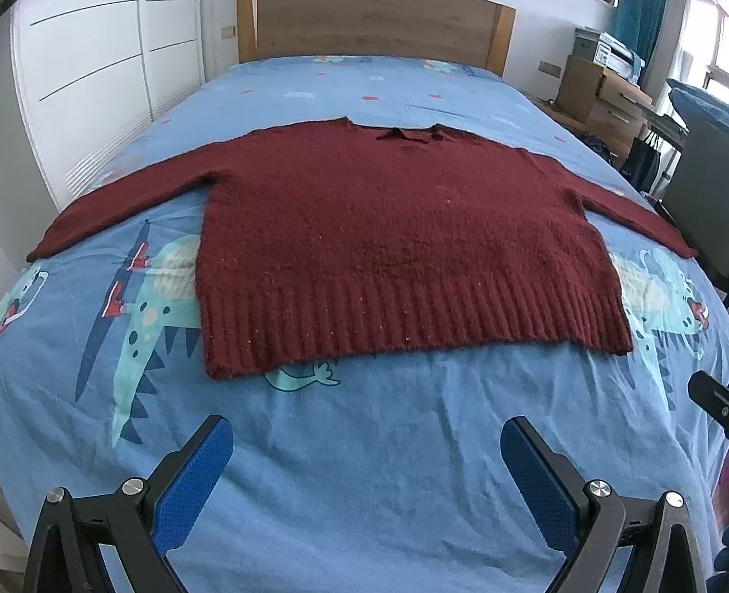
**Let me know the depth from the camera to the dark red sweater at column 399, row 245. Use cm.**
The dark red sweater at column 399, row 245 sits about 29.2 centimeters away.

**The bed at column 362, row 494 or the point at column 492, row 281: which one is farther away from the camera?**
The more distant is the point at column 492, row 281.

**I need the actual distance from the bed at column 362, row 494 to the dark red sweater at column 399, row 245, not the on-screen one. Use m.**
approx 0.211 meters

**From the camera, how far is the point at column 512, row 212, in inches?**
13.3 inches.

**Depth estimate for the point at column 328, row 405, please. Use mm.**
I'd say 212 millimeters.

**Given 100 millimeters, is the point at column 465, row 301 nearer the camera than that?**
no

